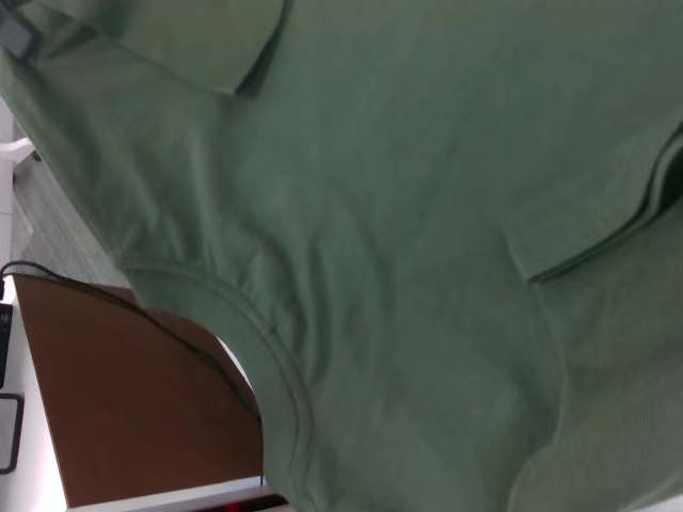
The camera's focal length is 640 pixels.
Relative to the camera, the point at <22, 185> sits at a depth of 6 ft.
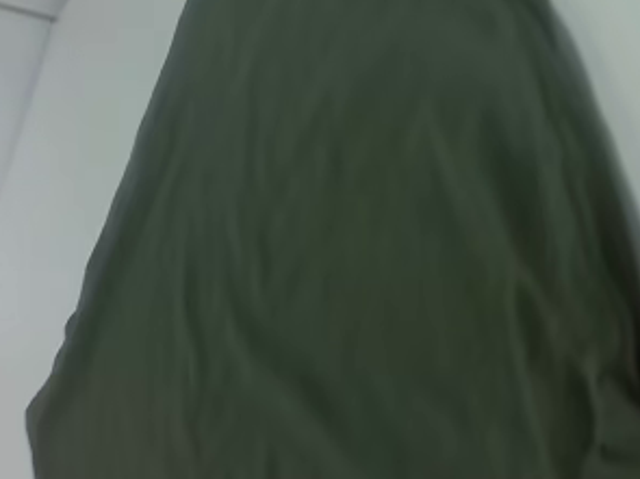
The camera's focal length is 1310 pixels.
Relative to the camera, the point at <595, 274> sits at a depth of 1 ft.
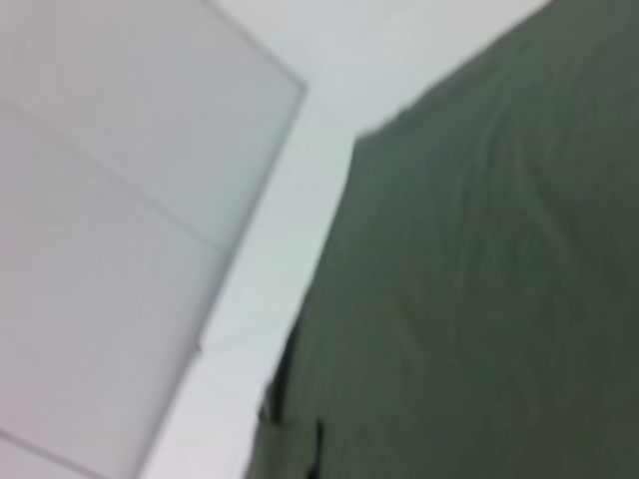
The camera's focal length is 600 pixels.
Relative to the camera, the point at <265, 141> sits at a depth of 4 ft.
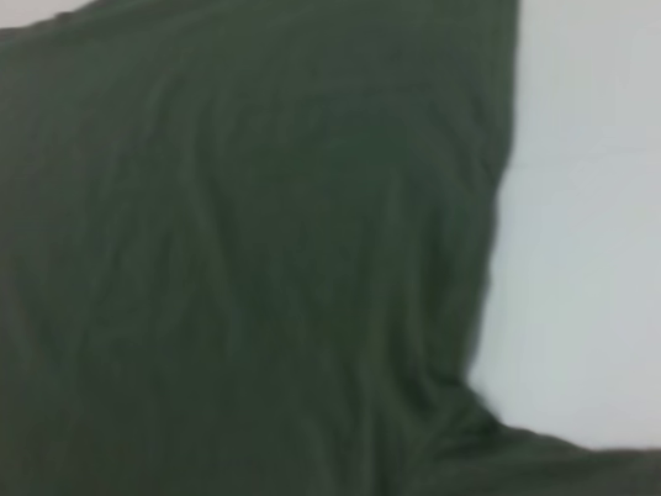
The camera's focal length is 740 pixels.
Relative to the camera, the point at <202, 48> sits at a depth of 2 ft.
